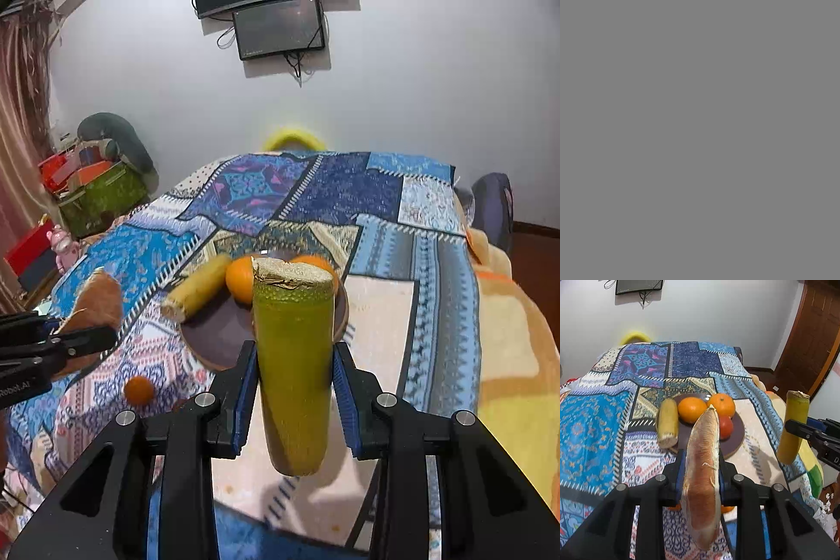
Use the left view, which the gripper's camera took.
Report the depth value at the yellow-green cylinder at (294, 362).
9.9 centimetres
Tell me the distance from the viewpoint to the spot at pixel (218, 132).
124.1 centimetres
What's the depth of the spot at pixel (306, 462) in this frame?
10.8 centimetres
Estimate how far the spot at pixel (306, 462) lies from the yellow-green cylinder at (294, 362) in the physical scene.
5.9 centimetres
